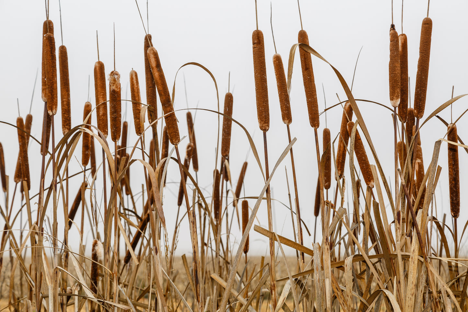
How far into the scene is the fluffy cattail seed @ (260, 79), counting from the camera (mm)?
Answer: The fluffy cattail seed @ (260, 79) sits about 803 millimeters away.
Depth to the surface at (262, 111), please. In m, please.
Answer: The camera is 0.802 meters from the surface at (262, 111).
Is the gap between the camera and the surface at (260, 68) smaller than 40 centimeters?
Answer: No.
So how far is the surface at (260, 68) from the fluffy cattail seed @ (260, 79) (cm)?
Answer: About 1.9 centimeters apart.
